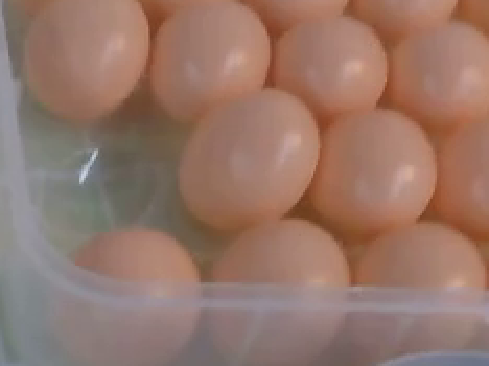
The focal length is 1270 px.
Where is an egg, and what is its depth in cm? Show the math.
Location: (251, 151)
Endpoints: (179, 184), (317, 137)
Apparent span = √((317 - 179)² + (184 - 137)²) = 146 px
Real span ≈ 4.8 cm
Distance = focal length × real span / apparent span = 1270 × 4.8 / 146 = 41.8 cm
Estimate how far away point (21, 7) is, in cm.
46.2
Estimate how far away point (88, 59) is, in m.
0.431
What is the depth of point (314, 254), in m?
0.382
